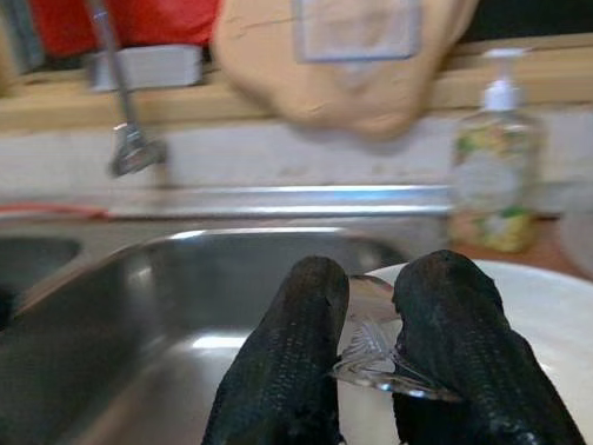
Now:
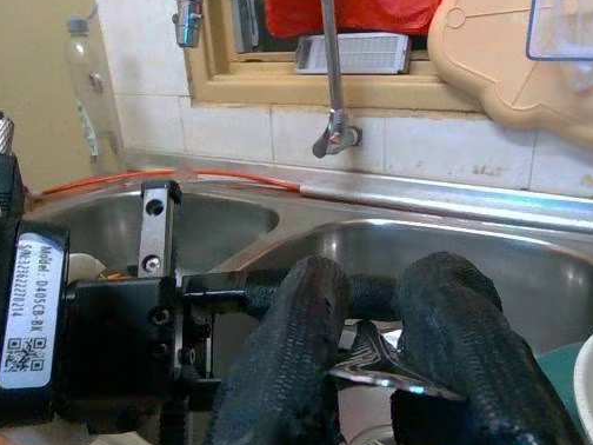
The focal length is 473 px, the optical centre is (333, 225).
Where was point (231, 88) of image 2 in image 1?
[12, 114]
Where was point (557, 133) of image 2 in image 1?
[344, 129]
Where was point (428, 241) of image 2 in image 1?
[247, 248]
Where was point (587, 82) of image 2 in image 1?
[357, 81]
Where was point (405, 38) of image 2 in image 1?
[196, 50]
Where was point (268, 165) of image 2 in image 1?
[70, 193]
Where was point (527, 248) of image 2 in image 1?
[331, 238]
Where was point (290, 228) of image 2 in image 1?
[93, 256]
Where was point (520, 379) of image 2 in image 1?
on the gripper
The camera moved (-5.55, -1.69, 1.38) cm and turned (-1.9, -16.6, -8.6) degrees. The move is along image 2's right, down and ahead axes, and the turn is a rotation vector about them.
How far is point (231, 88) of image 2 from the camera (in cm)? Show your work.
In image 1: (12, 114)
Lens distortion: small
Without the rotation = (12, 114) rotated by (1.9, 16.6, 8.6) degrees = (199, 81)
Shift in x = 199 - 231 = -32 px
Pixels from centre = 199 - 333 = -134 px
Depth = (focal length * move right - pixels from centre * move ahead) / shift = (473 * (-5.55) - (-134) * 1.38) / (-32) = (-2625.15 - (-184.92)) / (-32) = -2440.23 / (-32) = 76.3 cm
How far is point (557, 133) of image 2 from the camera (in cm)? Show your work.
In image 1: (344, 129)
Lens distortion: small
Without the rotation = (344, 129) rotated by (1.9, 16.6, 8.6) degrees = (503, 120)
Shift in x = 503 - 557 = -54 px
Pixels from centre = 503 - 333 = 170 px
Depth = (focal length * move right - pixels from centre * move ahead) / shift = (473 * (-5.55) - 170 * 1.38) / (-54) = (-2625.15 - 234.6) / (-54) = -2859.75 / (-54) = 53.0 cm
